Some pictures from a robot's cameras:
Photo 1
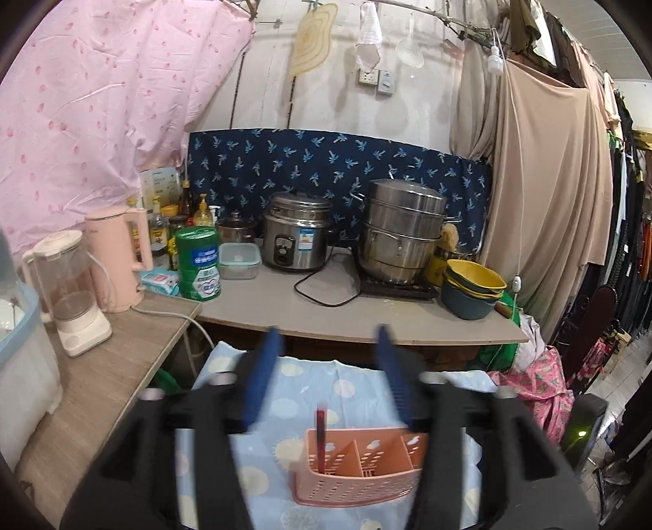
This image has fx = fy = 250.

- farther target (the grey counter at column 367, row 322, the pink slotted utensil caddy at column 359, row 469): the grey counter
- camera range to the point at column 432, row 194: 70.8 centimetres
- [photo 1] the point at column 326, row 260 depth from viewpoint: 104.2 centimetres
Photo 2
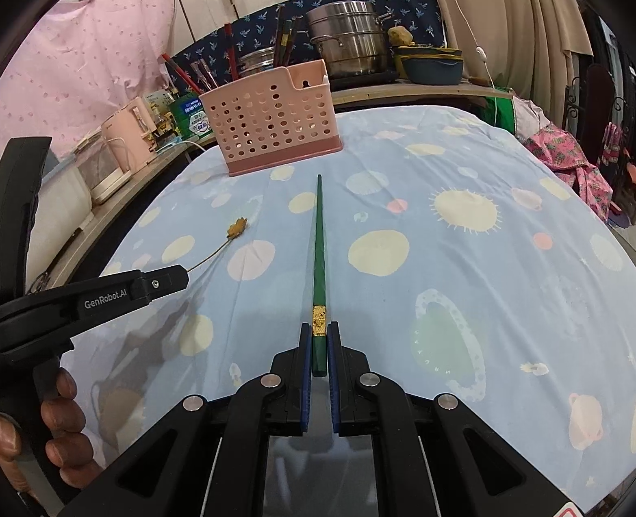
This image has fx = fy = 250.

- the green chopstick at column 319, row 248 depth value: 17.7 centimetres
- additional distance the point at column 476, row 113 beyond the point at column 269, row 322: 52.7 centimetres
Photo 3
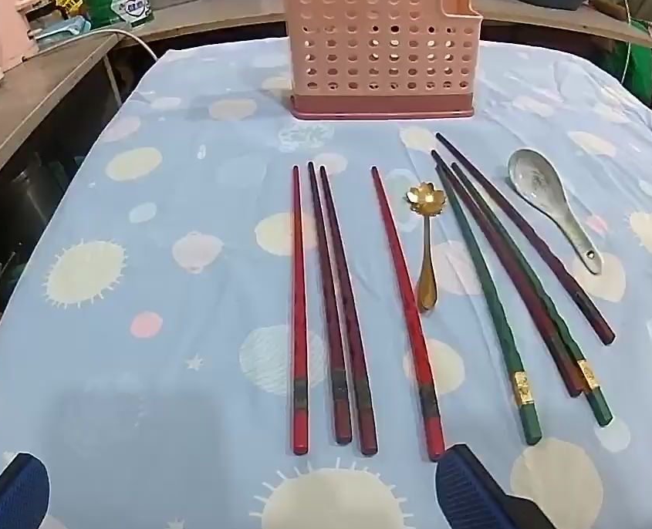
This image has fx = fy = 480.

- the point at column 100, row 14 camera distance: 72.5 centimetres
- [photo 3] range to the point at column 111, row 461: 20.5 centimetres
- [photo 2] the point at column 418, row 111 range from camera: 46.1 centimetres
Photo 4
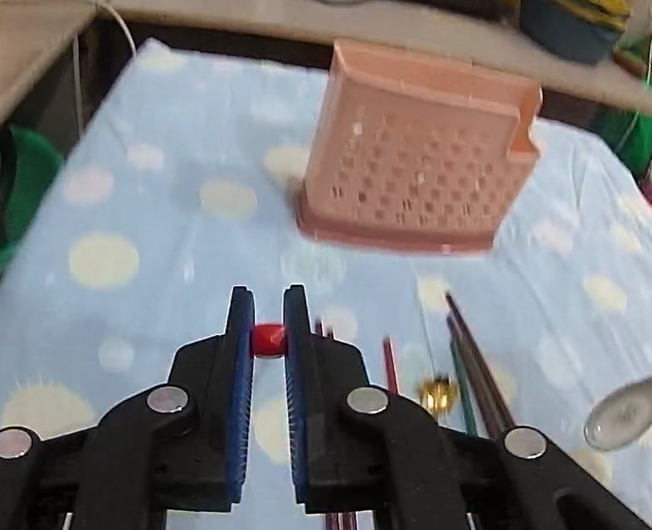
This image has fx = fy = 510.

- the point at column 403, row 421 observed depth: 7.8 centimetres
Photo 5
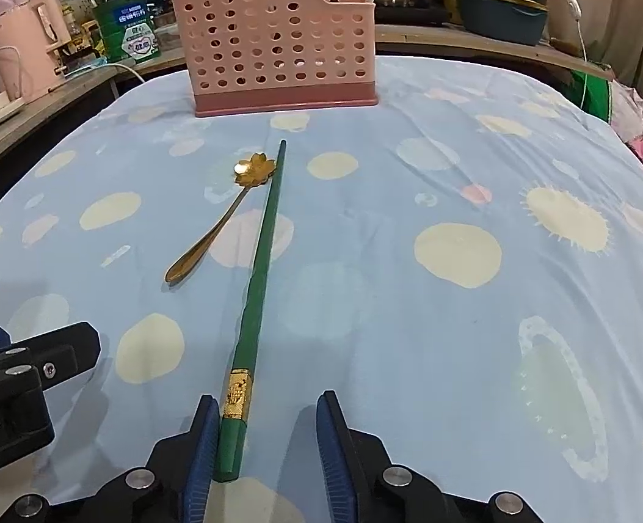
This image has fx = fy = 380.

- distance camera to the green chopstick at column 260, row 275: 17.1 centimetres
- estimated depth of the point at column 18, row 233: 23.0 centimetres
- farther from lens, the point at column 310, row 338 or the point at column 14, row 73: the point at column 14, row 73
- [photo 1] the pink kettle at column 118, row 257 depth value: 43.2 centimetres
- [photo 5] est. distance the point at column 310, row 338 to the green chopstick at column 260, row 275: 4.2 centimetres
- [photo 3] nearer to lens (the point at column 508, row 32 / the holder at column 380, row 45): the holder at column 380, row 45
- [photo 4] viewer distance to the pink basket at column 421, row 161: 36.7 centimetres
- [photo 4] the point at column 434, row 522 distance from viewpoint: 5.7 centimetres
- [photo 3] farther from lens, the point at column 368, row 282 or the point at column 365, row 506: the point at column 368, row 282
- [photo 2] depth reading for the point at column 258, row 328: 16.0 centimetres
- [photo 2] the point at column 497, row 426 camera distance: 7.9 centimetres
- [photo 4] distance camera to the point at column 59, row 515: 6.5 centimetres
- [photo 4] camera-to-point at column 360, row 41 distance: 69.4 centimetres
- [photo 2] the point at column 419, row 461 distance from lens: 3.9 centimetres
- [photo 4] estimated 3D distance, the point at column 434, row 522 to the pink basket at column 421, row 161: 33.3 centimetres
